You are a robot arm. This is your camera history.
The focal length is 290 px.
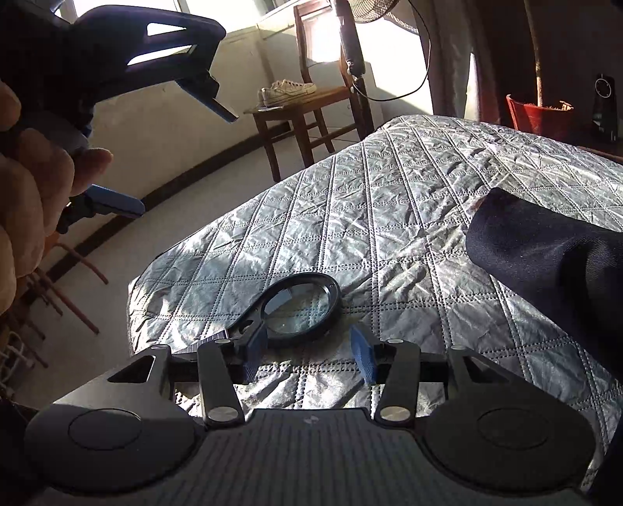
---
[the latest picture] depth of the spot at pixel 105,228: 174.8 centimetres.
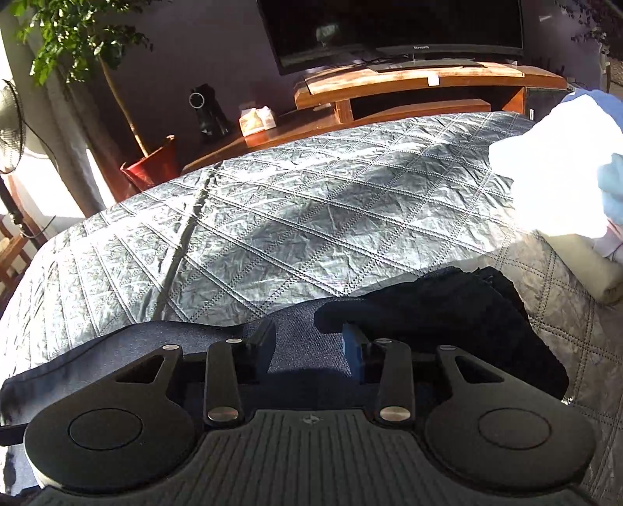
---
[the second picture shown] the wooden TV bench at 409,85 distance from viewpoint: 80.0 centimetres.
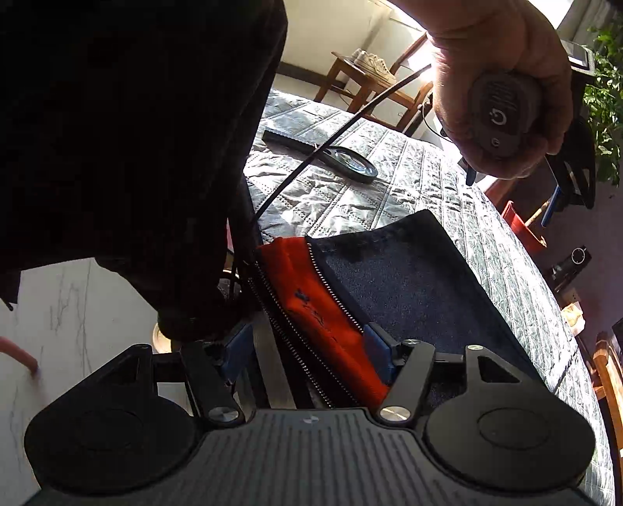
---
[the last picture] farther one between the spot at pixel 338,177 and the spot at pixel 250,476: The spot at pixel 338,177.
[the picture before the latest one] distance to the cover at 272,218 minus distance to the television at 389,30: -45.0 centimetres.
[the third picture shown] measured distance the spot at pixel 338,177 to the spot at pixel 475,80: 25.4 centimetres.
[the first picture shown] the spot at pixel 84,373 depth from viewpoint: 83.5 centimetres.
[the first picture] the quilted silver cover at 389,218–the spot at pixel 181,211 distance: 165.0 centimetres.
